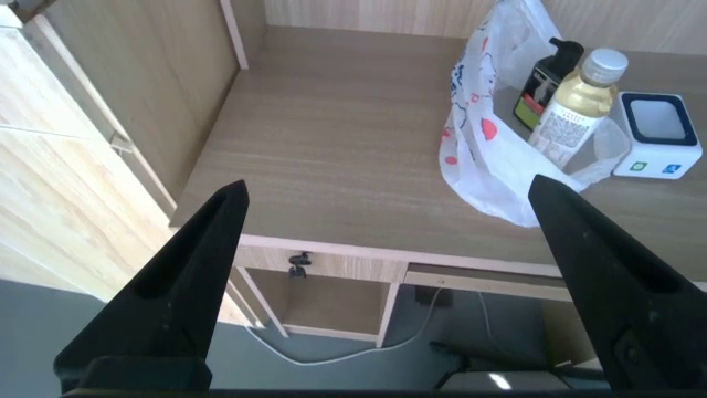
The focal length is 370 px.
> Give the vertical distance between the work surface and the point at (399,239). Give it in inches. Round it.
0
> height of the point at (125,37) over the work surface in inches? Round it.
7
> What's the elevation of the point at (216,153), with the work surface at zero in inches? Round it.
0
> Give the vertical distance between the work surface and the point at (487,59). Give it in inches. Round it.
5
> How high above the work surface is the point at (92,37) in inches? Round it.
8
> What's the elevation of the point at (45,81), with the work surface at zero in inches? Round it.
7
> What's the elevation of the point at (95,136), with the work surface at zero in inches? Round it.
4
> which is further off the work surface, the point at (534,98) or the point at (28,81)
point at (28,81)
